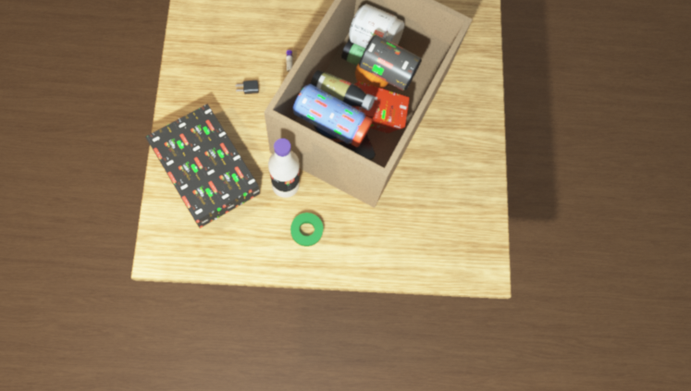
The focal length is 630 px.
The can located at (389, 62) — depth?
[a] 4.1 ft
[b] 0.4 ft
[c] 1.9 ft
[d] 0.9 ft
[a]
The plug located at (249, 87) nearer to the lens than the jar located at (331, 115)?
[a] No
[b] Yes
[a]
pixel (667, 300) further from lens than pixel (333, 48)
[a] Yes
[b] No
[a]
what is distance of pixel (55, 132) to the camera
[a] 13.4 ft
[b] 7.1 ft
[b]
For my depth test, please say which of pixel (84, 353) and pixel (211, 201) is the farther object.
[a] pixel (84, 353)
[b] pixel (211, 201)
[a]
Which lies at the greater depth: pixel (152, 300) or pixel (311, 245)?
[a] pixel (152, 300)
[b] pixel (311, 245)
[a]
